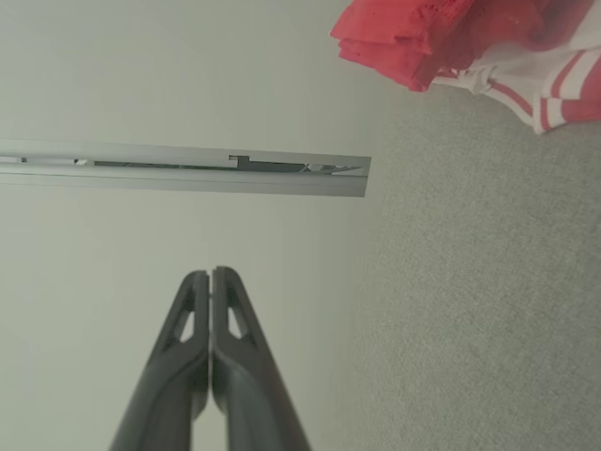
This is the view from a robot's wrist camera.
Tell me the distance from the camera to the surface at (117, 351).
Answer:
811mm
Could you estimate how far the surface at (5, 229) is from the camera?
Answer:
709mm
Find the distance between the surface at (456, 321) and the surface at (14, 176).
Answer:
721mm
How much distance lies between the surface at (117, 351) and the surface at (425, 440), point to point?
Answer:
677mm
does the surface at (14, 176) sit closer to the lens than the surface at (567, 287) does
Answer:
no
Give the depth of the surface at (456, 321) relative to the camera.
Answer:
286mm
